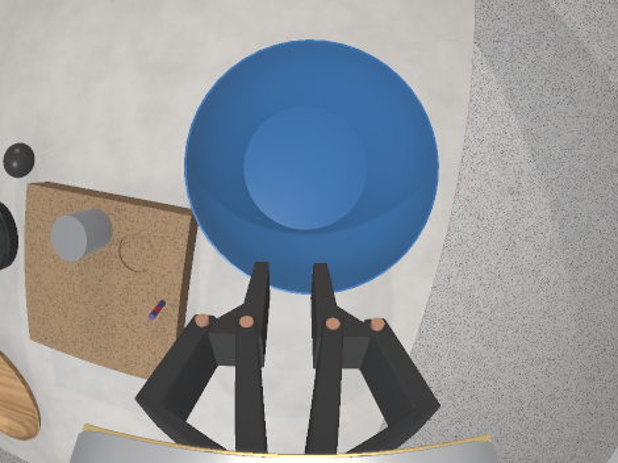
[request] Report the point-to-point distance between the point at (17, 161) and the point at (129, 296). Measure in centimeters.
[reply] 19.4
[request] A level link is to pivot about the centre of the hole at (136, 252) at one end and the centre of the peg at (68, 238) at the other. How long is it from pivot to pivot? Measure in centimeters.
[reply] 4.9
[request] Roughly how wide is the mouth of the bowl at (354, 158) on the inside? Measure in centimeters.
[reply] 19.1
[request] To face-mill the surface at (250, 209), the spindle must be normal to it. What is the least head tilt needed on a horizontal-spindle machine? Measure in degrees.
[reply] 38
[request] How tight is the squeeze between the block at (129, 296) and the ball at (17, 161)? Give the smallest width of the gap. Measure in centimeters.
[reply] 2.1
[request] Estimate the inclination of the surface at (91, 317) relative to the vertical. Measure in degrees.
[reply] 90
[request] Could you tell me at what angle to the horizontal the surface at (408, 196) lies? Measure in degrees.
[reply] 68
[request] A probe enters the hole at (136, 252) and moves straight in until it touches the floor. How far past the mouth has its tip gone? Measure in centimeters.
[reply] 0.3
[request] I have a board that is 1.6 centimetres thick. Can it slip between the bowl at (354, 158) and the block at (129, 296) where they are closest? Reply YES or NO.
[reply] YES.
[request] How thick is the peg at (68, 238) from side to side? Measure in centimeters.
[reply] 3.9
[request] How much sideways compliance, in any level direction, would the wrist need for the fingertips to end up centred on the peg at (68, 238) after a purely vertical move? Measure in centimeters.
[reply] 17.6
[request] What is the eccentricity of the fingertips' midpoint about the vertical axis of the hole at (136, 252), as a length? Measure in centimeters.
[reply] 13.5
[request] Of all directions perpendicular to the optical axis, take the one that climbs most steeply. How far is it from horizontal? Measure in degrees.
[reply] 12
